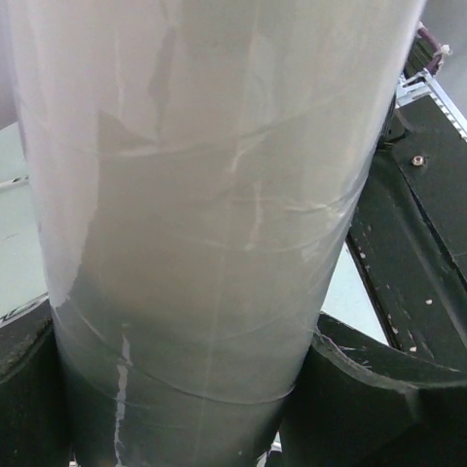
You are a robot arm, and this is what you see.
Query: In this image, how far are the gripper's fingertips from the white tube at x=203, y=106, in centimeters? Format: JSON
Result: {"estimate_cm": 10.4}
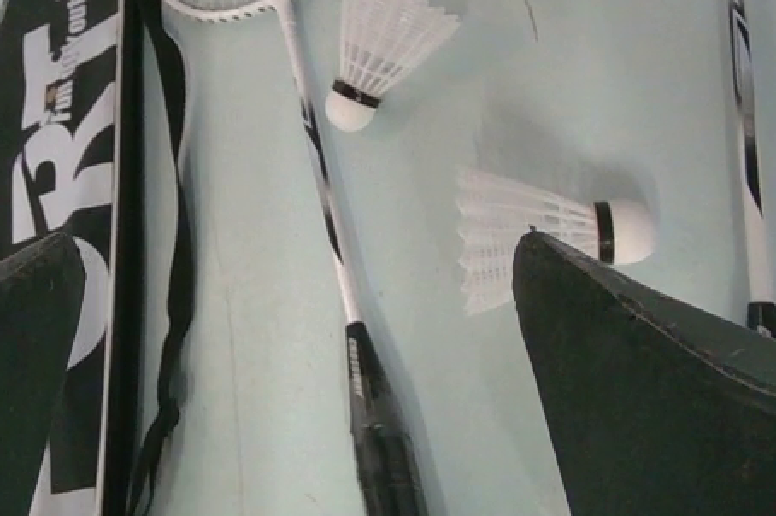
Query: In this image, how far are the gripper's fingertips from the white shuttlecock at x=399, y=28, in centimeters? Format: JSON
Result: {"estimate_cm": 23.5}
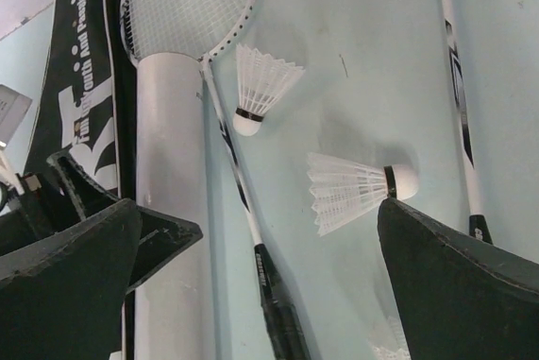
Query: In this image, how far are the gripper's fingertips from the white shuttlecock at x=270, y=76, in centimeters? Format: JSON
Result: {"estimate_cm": 22.2}
